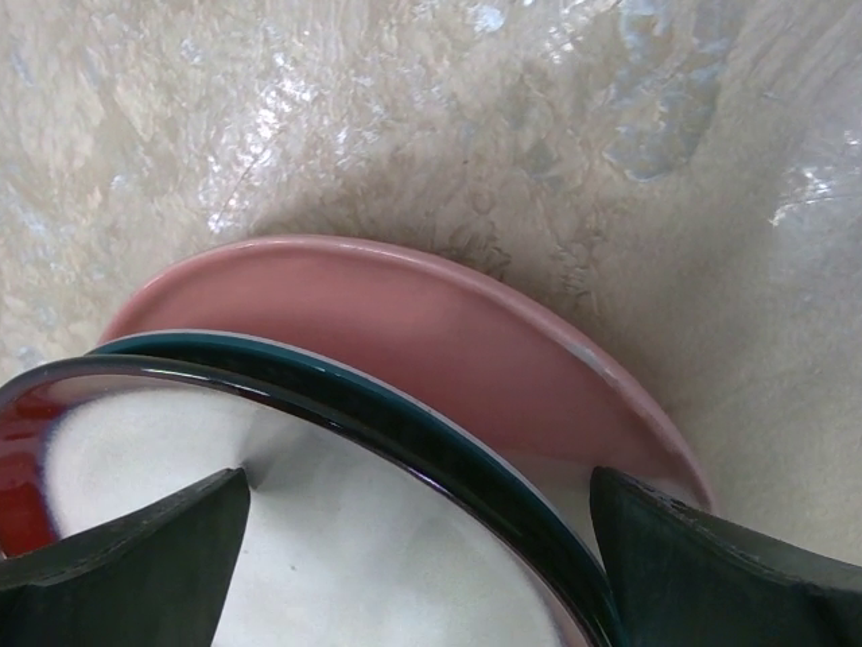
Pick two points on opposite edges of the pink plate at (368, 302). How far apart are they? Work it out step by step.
Real span: about 14.3 cm
Opposite edges: (166, 270), (660, 408)
Span in the image = sqrt((660 - 166)^2 + (408 - 270)^2) = 513 px
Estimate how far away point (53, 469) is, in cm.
17.7
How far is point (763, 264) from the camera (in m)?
0.137
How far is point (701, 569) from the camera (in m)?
0.087
